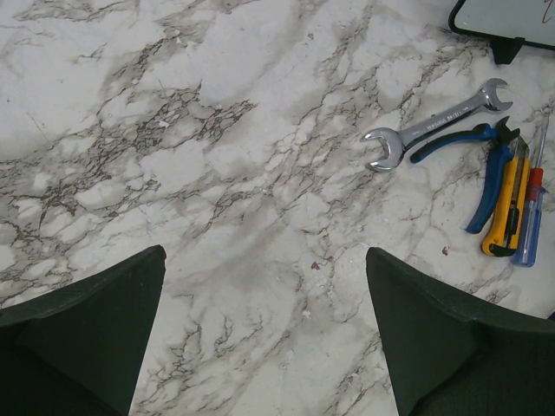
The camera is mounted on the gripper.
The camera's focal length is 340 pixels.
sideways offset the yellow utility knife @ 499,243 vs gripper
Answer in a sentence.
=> The side-to-side move that centers the gripper on the yellow utility knife @ 499,243 is 25.0 centimetres right.
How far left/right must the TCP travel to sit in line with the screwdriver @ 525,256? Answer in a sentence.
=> The horizontal offset in the image from the tool tip to the screwdriver @ 525,256 is 28.3 centimetres right.
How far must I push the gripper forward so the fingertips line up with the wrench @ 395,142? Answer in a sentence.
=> To be level with the wrench @ 395,142, the gripper must still advance 21.0 centimetres.
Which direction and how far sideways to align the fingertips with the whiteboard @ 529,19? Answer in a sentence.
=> The left/right displacement of the whiteboard @ 529,19 relative to the tool tip is 29.2 centimetres right.
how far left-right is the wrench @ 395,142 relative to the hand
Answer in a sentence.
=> The left/right gap between the gripper fingers and the wrench @ 395,142 measures 13.1 centimetres right.
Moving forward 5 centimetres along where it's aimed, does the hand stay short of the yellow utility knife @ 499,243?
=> Yes
